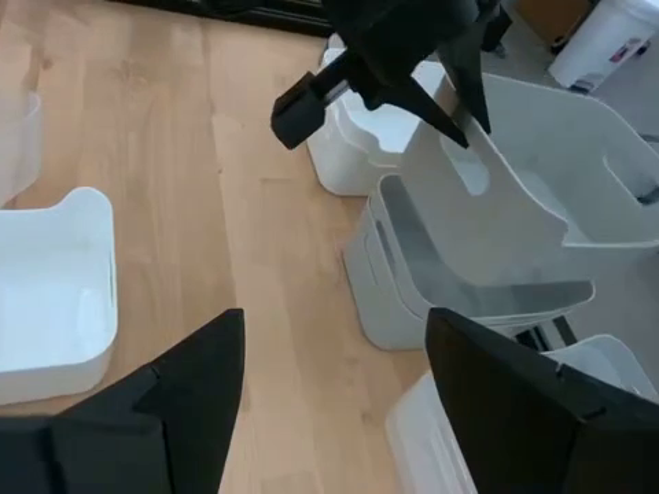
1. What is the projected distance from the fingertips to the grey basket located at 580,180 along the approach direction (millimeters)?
297 mm
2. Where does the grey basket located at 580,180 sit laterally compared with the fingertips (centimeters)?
Right 24.9 cm
